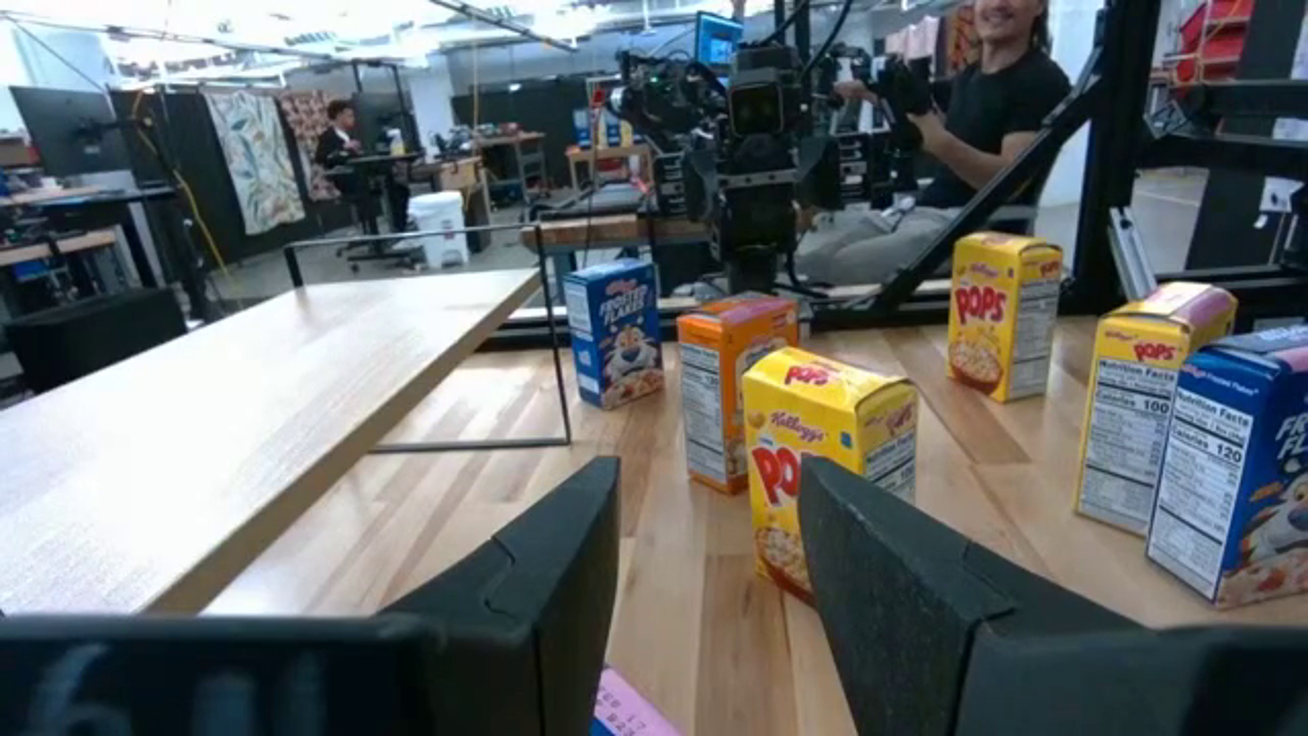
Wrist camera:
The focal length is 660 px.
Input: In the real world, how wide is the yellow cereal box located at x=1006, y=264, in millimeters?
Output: ~78 mm
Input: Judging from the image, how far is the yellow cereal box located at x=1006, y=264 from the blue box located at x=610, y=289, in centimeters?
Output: ~31.7 cm
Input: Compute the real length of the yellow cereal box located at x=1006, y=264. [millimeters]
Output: ~131 mm
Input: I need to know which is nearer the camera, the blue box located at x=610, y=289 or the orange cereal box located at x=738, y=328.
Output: the orange cereal box
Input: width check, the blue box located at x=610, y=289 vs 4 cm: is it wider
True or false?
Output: true
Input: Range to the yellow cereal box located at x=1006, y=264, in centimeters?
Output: ~50.5 cm
